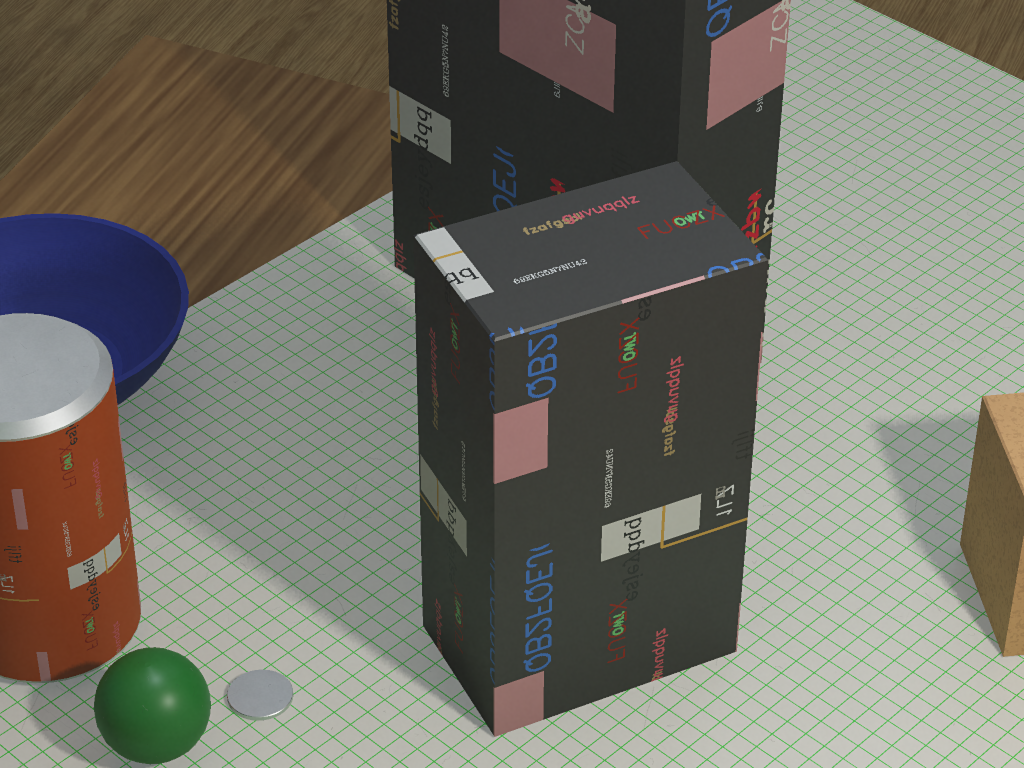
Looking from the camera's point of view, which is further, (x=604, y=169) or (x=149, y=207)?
(x=149, y=207)

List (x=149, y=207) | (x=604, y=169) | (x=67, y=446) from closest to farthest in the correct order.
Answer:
(x=67, y=446), (x=604, y=169), (x=149, y=207)

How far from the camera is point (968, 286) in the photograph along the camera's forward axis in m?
1.137

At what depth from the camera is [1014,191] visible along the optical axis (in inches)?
46.86

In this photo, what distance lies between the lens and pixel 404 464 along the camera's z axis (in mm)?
1048

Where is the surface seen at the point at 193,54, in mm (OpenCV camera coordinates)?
(-151, -157, 1276)

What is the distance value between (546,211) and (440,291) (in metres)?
0.047

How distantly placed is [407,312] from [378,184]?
0.312ft

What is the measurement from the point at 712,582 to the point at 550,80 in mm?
205

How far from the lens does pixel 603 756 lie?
3.051ft

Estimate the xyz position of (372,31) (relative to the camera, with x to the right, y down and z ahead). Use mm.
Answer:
(-141, -355, 2705)

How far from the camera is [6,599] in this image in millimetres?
925

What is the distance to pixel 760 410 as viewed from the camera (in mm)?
1074

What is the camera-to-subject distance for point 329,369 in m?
1.092

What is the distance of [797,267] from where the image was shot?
1147 millimetres

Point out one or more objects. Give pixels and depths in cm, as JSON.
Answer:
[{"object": "coin", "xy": [260, 695], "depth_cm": 94.9}]

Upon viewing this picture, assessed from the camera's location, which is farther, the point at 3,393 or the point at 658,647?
the point at 658,647

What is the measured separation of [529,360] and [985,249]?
1.254ft
